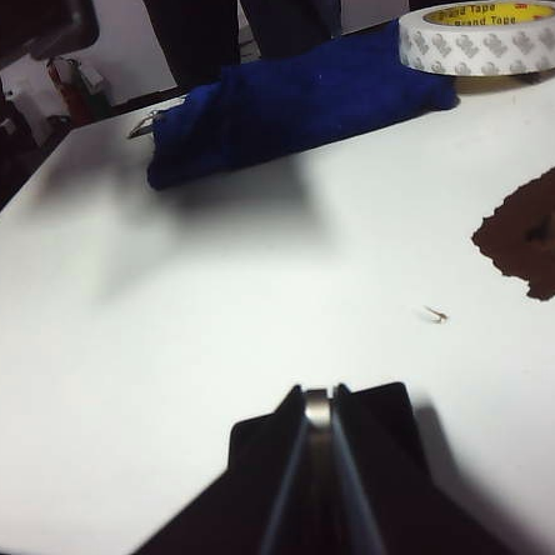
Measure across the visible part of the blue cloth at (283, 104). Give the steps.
Physical size ≈ 19.5 cm
Opposite edges: (155, 139), (411, 70)
Size in pixels = √((411 - 155)² + (139 - 70)²) = 265 px
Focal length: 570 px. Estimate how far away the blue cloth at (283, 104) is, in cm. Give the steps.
Distance from the camera = focal length · physical size / size in pixels = 570 · 19.5 / 265 = 41.9 cm
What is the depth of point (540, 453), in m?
0.156
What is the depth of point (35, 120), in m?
2.703
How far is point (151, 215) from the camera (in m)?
0.343
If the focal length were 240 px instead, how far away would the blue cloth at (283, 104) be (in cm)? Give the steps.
Distance from the camera = focal length · physical size / size in pixels = 240 · 19.5 / 265 = 17.7 cm
